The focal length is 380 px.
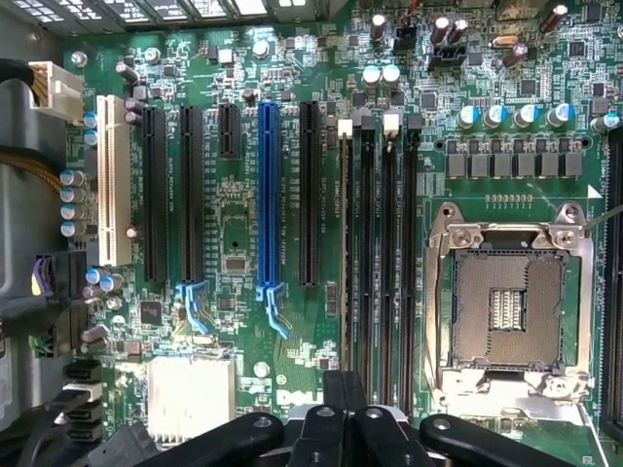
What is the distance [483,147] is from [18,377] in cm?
26.1

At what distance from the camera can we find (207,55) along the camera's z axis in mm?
197

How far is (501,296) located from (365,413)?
4.61 inches

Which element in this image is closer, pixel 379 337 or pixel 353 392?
pixel 353 392

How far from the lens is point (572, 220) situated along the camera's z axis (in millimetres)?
180

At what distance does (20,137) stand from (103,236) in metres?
0.065

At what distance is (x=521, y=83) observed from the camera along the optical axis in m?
0.181

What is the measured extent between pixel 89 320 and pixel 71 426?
58 millimetres

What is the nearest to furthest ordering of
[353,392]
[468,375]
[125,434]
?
[353,392] < [125,434] < [468,375]

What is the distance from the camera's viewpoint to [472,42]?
183 millimetres

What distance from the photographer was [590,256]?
7.04 inches

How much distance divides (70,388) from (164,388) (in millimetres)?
54

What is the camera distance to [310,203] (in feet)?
0.625

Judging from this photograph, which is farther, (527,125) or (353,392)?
(527,125)

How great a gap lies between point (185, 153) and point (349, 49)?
97 millimetres

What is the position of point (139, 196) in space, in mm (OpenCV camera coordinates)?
(-92, -23, 205)

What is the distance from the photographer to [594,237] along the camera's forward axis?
179 millimetres

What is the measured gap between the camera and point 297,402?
200mm

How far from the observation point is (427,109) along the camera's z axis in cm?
18.6

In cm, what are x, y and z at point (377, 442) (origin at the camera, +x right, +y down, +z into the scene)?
(1.5, 4.6, 8.5)

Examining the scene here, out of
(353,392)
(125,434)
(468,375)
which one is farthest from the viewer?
(468,375)

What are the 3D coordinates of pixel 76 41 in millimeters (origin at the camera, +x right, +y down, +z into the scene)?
(-127, -107, 206)

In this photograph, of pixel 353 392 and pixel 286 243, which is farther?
pixel 286 243
